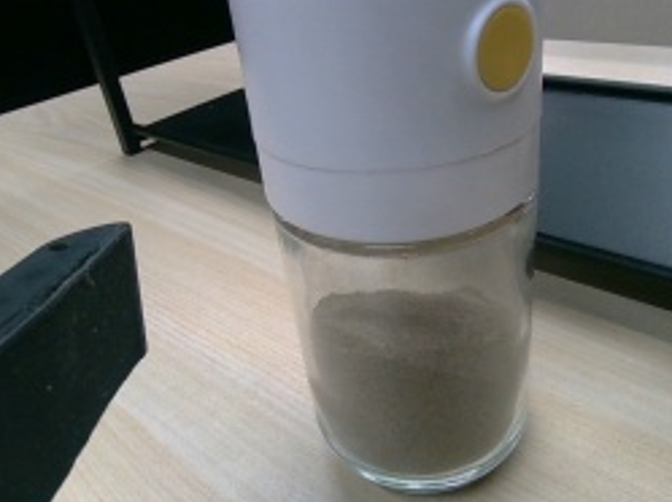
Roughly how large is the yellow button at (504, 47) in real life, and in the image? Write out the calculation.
Real size ≈ 1.4 cm
Edges: (504, 6), (504, 90)
Size in the image = 90 - 6 = 84 px
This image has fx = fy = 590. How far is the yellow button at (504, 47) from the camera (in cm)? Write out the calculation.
Depth = focal length * real size / size in the image = 590 * 1.4 / 84 = 9.8 cm
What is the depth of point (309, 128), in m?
0.108
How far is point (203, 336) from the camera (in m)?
0.224
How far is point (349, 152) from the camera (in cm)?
10.7
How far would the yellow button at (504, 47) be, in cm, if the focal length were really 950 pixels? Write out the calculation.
Depth = focal length * real size / size in the image = 950 * 1.4 / 84 = 15.8 cm
